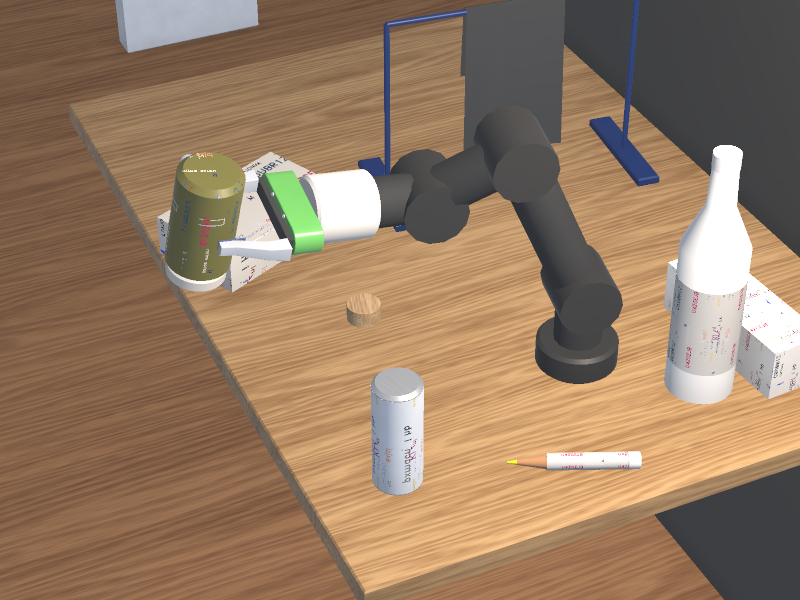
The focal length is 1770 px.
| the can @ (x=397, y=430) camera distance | 1.77 m |
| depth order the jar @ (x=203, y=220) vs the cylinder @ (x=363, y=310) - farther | the cylinder |
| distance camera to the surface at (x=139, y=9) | 3.83 m |
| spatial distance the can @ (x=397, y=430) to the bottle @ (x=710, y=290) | 0.37 m |
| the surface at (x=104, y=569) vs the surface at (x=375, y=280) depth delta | 0.50 m |
